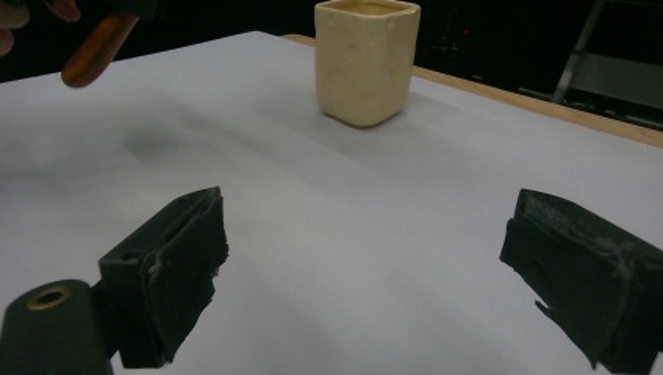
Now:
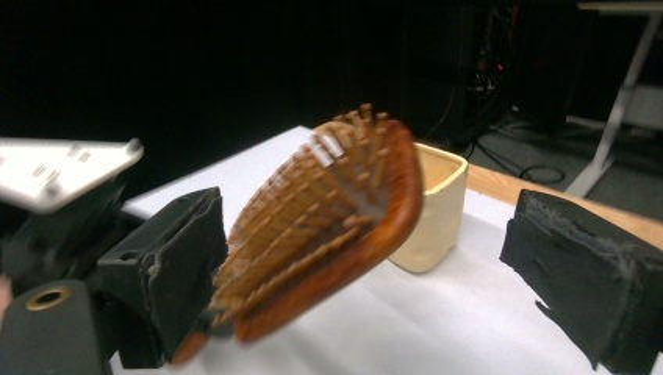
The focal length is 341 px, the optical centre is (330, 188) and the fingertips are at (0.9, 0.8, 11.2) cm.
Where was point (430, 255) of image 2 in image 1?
[377, 103]
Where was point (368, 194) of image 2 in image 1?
out of view
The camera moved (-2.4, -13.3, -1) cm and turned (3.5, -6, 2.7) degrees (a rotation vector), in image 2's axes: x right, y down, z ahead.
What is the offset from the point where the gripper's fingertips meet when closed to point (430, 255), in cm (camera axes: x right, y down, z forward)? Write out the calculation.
In image 1: (377, 103)
Lens distortion: small
Corrected for the turn = (377, 103) rotated by (-3.5, 6, -2.7) degrees = (410, 120)
Shift in y = 120 - 255 = -135 px
Pixels from centre = 120 - 188 = -68 px
Depth = (focal length * move down - pixels from centre * move ahead) / shift = (341 * (-13.3) - (-68) * (-1)) / (-135) = (-4535.3 - 68) / (-135) = -4603.3 / (-135) = 34.1 cm
Right of the camera = (x - centre x) * depth / focal length = (430 - 330) * 34.1 / 341 = 10.0 cm
Down from the camera = (y - centre y) * depth / focal length = (255 - 188) * 34.1 / 341 = 6.7 cm
Offset = (right, down, depth) - fingertips = (10.0, 6.7, 34.1) - (0.9, 0.8, 11.2) = (9.1, 5.9, 22.9) cm
Would closing now pinch that exact spot? no
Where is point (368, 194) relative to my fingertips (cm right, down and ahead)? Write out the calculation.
In image 1: out of view, so can't triangulate
Depth: about 14.1 cm
Right of the camera = (x - centre x) * depth / focal length = (368 - 330) * 14.1 / 341 = 1.6 cm
Down from the camera = (y - centre y) * depth / focal length = (194 - 188) * 14.1 / 341 = 0.2 cm
Offset = (right, down, depth) - fingertips = (1.6, 0.2, 14.1) - (0.9, 0.8, 11.2) = (0.7, -0.6, 2.9) cm
Would closing now pinch that exact spot? no
